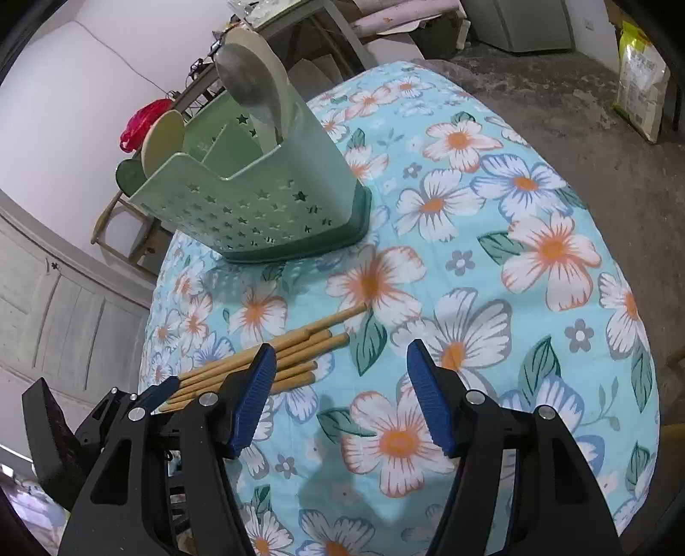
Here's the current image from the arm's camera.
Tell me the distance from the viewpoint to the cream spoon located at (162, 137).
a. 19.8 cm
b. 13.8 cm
b. 13.8 cm
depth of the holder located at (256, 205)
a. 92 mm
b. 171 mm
b. 171 mm
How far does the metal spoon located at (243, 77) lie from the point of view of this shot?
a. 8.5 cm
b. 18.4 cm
a. 8.5 cm
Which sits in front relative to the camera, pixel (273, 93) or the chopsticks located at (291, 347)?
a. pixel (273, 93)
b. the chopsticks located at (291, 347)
a. pixel (273, 93)
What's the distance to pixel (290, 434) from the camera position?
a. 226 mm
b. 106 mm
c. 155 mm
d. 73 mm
c. 155 mm
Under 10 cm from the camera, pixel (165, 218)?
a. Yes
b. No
b. No
